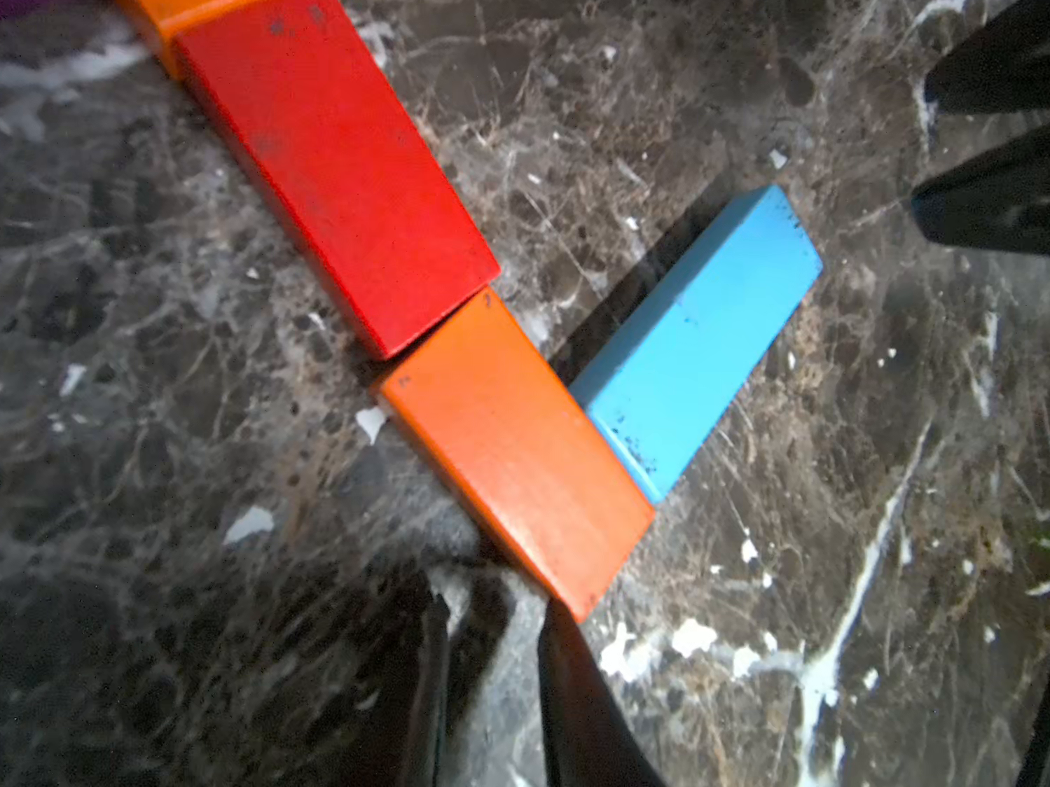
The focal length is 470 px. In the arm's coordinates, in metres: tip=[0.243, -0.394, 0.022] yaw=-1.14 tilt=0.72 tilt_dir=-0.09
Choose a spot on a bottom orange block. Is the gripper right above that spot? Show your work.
Bottom orange block: pixel (475, 391)
Going straight down, the gripper lands at: (473, 608)
Gap right in the image ≈ -0.006 m
Gap up in the image ≈ 0.042 m
Image right, in the arm's axes = (cos(yaw), sin(yaw)) = (cos(-1.14), sin(-1.14)) = (0.418, -0.909)
Image up, in the arm's axes = (-sin(yaw), cos(yaw)) = (0.909, 0.418)
Move = gap right · image right + gap up · image up = -0.006 · (0.418, -0.909) + 0.042 · (0.909, 0.418) = (0.036, 0.023) m
Target = tip + move = (0.243, -0.394) + (0.036, 0.023) = (0.279, -0.371) m
Length of the move = √(0.036² + 0.023²) = 0.043 m
Lined up (within 0.02 m)? 0.043 ≥ 0.02, so no
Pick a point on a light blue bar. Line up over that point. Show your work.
Light blue bar: pixel (667, 374)
Going straight down, the gripper lands at: (473, 608)
Gap right in the image ≈ 0.043 m
Gap up in the image ≈ 0.047 m
Image right, in the arm's axes = (cos(yaw), sin(yaw)) = (cos(-1.14), sin(-1.14)) = (0.418, -0.909)
Image up, in the arm's axes = (-sin(yaw), cos(yaw)) = (0.909, 0.418)
Move = gap right · image right + gap up · image up = 0.043 · (0.418, -0.909) + 0.047 · (0.909, 0.418) = (0.061, -0.019) m
Target = tip + move = (0.243, -0.394) + (0.061, -0.019) = (0.304, -0.413) m
Length of the move = √(0.061² + (-0.019)²) = 0.064 m
Lined up before moving (within 0.02 m)? 0.064 ≥ 0.02, so no
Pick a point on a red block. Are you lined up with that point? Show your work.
Red block: pixel (284, 76)
Going straight down, the gripper lands at: (473, 608)
Gap right in the image ≈ -0.042 m
Gap up in the image ≈ 0.093 m
Image right, in the arm's axes = (cos(yaw), sin(yaw)) = (cos(-1.14), sin(-1.14)) = (0.418, -0.909)
Image up, in the arm's axes = (-sin(yaw), cos(yaw)) = (0.909, 0.418)
Move = gap right · image right + gap up · image up = -0.042 · (0.418, -0.909) + 0.093 · (0.909, 0.418) = (0.067, 0.077) m
Target = tip + move = (0.243, -0.394) + (0.067, 0.077) = (0.310, -0.317) m
Length of the move = √(0.067² + 0.077²) = 0.102 m
Lined up (within 0.02 m)? 0.102 ≥ 0.02, so no
